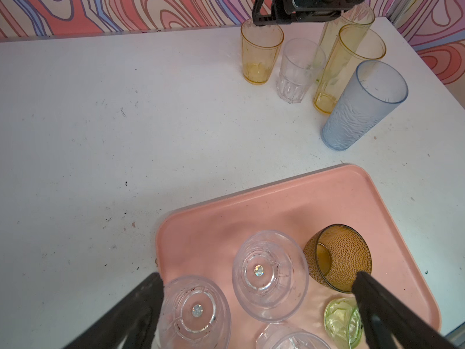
[INFO] pixel of the salmon-pink tray: [310, 195]
